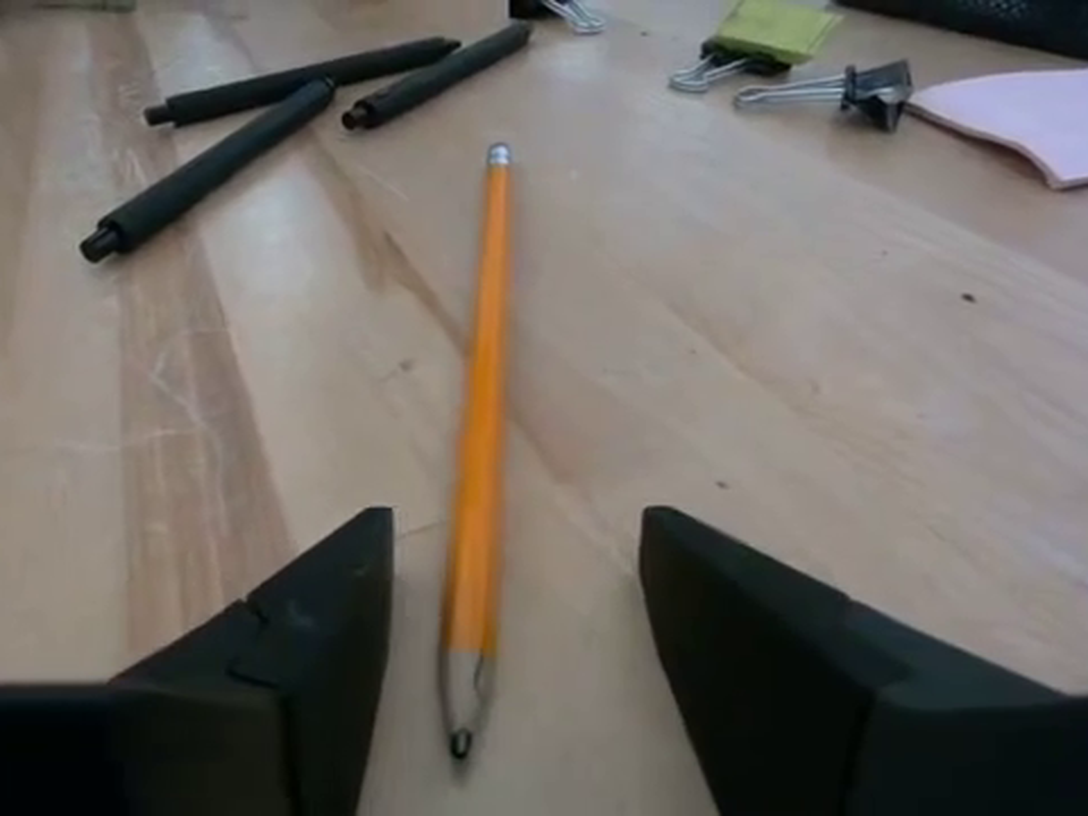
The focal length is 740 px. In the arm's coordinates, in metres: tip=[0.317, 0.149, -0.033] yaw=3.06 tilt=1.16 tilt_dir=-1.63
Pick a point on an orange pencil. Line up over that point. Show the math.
Orange pencil: pixel (479, 431)
Going straight down, the gripper lands at: (516, 555)
Gap right in the image ≈ -0.005 m
Gap up in the image ≈ 0.024 m
Image right, in the arm's axes = (cos(yaw), sin(yaw)) = (cos(3.06), sin(3.06)) = (-0.997, 0.082)
Image up, in the arm's axes = (-sin(yaw), cos(yaw)) = (-0.082, -0.997)
Move = gap right × image right + gap up × image up = -0.005 × (-0.997, 0.082) + 0.024 × (-0.082, -0.997) = (0.003, -0.024) m
New position = tip + move = (0.317, 0.149) + (0.003, -0.024) = (0.320, 0.125) m
Length of the move = √(0.003² + (-0.024)²) = 0.024 m
Lined up before moving (within 0.02 m)? 0.024 ≥ 0.02, so no
